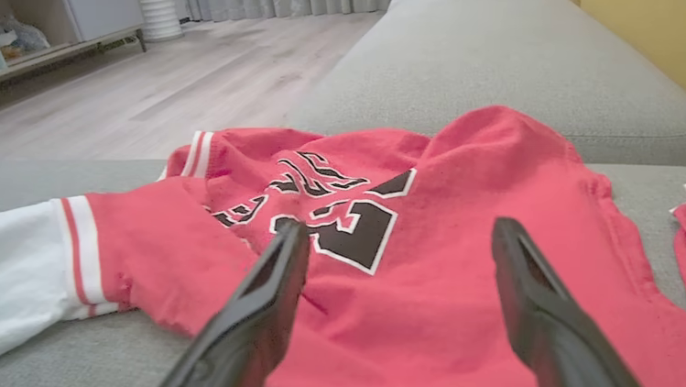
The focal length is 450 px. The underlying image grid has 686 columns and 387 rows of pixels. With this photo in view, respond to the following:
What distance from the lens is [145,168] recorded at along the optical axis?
443 mm

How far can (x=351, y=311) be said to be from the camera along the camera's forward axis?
204 mm

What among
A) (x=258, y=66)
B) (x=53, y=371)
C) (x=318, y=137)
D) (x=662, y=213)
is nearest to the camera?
(x=53, y=371)

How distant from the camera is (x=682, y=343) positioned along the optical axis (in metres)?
0.151

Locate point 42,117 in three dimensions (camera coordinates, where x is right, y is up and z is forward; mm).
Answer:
(-1211, 306, 1957)

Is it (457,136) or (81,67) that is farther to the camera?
(81,67)

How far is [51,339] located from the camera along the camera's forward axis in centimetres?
23.5

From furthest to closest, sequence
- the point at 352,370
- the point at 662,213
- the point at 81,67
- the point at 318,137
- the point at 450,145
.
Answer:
the point at 81,67 → the point at 318,137 → the point at 450,145 → the point at 662,213 → the point at 352,370

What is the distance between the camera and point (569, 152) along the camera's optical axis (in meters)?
0.334

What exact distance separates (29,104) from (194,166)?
2.282 m

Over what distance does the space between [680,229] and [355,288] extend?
0.604 feet

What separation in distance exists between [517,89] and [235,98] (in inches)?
58.69

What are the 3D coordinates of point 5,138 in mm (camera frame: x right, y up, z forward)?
(-1231, 200, 1777)

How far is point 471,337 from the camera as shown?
18.4 centimetres

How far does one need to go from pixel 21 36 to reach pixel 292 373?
280.2cm

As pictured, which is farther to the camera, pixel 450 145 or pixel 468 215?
pixel 450 145

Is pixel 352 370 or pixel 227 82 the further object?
pixel 227 82

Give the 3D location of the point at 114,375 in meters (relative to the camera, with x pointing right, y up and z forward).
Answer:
(-0.100, -0.080, 0.208)

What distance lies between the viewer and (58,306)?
0.787ft

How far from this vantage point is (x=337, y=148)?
0.385 meters

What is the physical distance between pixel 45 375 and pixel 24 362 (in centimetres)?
1.8

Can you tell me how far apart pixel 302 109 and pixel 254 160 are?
0.281 metres

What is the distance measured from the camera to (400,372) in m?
0.178
